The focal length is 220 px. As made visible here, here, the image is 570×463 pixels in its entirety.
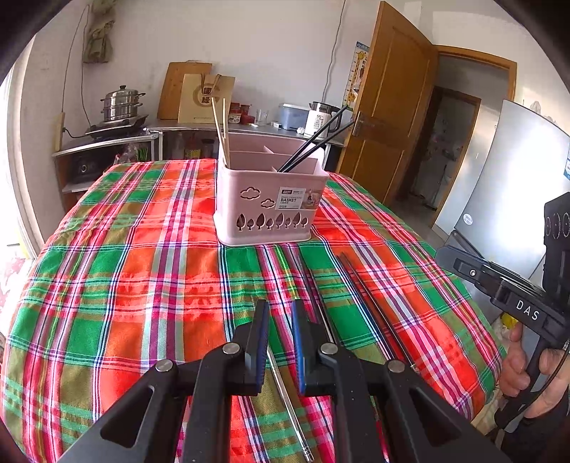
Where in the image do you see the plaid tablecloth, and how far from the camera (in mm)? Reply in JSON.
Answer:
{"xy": [142, 270], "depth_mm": 222}

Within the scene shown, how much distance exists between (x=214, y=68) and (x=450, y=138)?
11.987 ft

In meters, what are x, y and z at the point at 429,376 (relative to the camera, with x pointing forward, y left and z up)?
(0.182, -0.173, -0.149)

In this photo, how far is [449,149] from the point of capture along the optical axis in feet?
8.814

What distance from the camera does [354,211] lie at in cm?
47.9

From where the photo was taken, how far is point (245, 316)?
8.47 inches

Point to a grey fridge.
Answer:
[512, 185]

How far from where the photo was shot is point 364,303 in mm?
261

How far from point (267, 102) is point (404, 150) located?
117.4cm

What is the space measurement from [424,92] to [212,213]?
198.0 centimetres

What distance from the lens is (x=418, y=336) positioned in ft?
0.754

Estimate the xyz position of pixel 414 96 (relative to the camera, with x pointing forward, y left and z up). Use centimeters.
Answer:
(117.8, -104.7, 121.2)

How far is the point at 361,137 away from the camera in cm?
127.8

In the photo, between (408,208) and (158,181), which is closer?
(158,181)

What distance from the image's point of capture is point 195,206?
353 mm

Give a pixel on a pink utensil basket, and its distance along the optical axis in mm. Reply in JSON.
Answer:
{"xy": [269, 203], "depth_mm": 283}

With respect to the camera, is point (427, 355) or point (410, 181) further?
point (410, 181)

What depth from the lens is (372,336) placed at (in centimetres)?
22.3

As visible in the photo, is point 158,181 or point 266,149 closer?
point 266,149

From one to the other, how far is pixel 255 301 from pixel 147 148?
1186 millimetres
